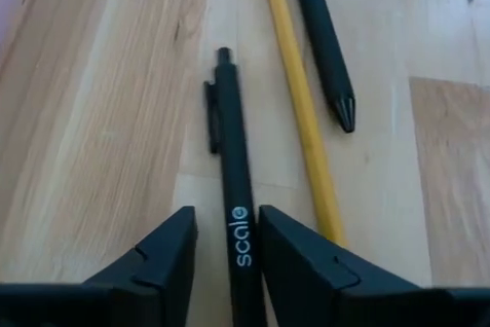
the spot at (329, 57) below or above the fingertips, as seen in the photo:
above
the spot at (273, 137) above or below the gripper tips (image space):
above
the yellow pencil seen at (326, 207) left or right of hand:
right
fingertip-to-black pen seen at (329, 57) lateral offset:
4cm right
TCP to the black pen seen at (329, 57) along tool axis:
3cm
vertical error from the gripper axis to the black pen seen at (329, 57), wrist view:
5cm up
